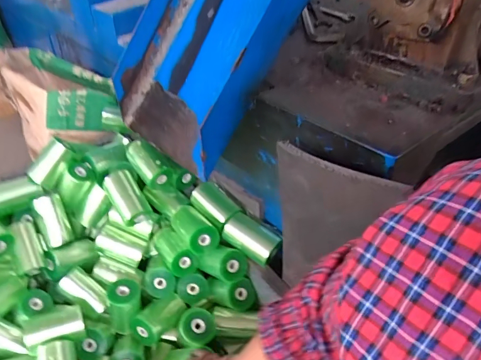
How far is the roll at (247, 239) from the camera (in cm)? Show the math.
Opposite edges: (227, 221), (275, 254)
Real size ≈ 11.7 cm
Apparent size = √((275 - 227)² + (254 - 221)²) = 58 px
Focal length ≈ 400 px
Distance from the camera = focal length · real size / apparent size = 400 · 11.7 / 58 = 80.7 cm
